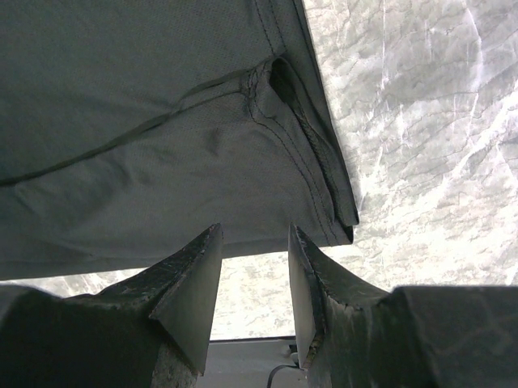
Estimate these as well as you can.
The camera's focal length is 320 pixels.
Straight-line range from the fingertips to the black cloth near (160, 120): 0.114 m.
